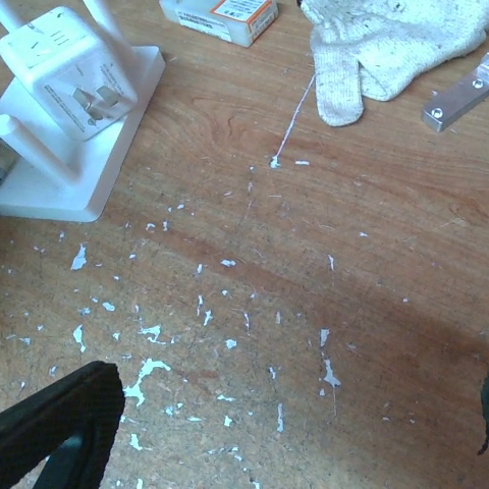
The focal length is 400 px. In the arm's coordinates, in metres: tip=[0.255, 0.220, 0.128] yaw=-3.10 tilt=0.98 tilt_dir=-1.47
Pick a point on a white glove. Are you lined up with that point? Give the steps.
White glove: at (370, 45)
Going straight down, the gripper lands at: (326, 420)
Offset right in the image: about 0.041 m
Offset up in the image: about 0.249 m
Image right, in the arm's axes = (cos(yaw), sin(yaw)) = (cos(-3.10), sin(-3.10)) = (-0.999, -0.042)
Image up, in the arm's axes = (-sin(yaw), cos(yaw)) = (0.042, -0.999)
Move = offset right * image right + offset up * image up = 0.041 * (-0.999, -0.042) + 0.249 * (0.042, -0.999) = (-0.031, -0.250) m
Target = tip + move = (0.255, 0.220) + (-0.031, -0.250) = (0.224, -0.030) m
Length of the move = sqrt((-0.031)^2 + (-0.250)^2) = 0.252 m
Lined up (within 0.02 m)? 0.252 >= 0.02, so no
